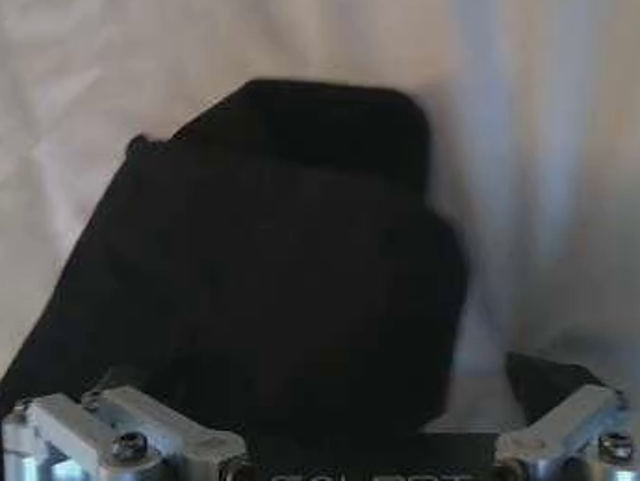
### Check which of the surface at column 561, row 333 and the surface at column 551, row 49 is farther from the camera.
The surface at column 551, row 49.

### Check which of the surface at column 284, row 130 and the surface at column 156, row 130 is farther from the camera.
The surface at column 156, row 130.

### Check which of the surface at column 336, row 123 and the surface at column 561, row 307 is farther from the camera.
The surface at column 336, row 123.

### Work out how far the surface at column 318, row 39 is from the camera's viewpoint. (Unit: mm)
274 millimetres.

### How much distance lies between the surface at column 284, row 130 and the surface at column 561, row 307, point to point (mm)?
115 millimetres.

